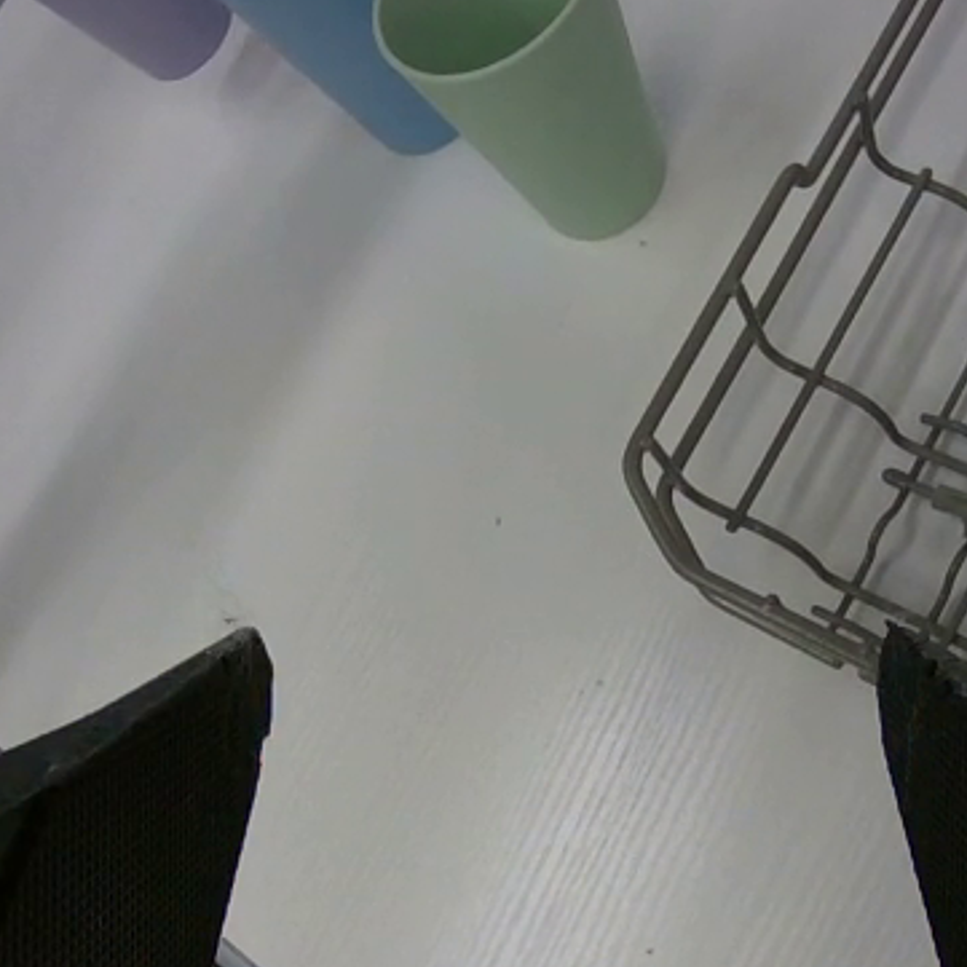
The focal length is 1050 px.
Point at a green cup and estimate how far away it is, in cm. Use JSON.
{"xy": [494, 12], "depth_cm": 41.7}
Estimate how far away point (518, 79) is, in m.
0.356
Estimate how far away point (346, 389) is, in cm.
49.4
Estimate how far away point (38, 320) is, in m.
0.589
